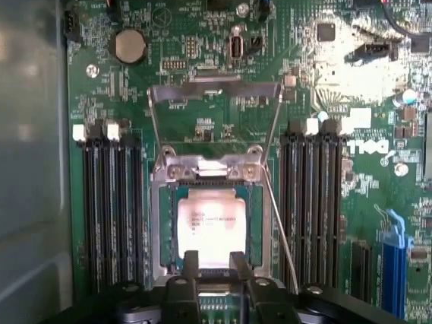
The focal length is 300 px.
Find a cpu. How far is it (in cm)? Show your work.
Pixel: (212, 222)
Opposite edges: (211, 189), (211, 267)
Apparent span = 267 - 189 = 78 px
Real span ≈ 4.9 cm
Depth = focal length * real span / apparent span = 300 * 4.9 / 78 = 18.8 cm
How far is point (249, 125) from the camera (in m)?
0.188
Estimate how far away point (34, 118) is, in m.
0.157
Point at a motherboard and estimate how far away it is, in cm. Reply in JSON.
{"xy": [371, 181], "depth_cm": 18.9}
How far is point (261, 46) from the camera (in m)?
0.179
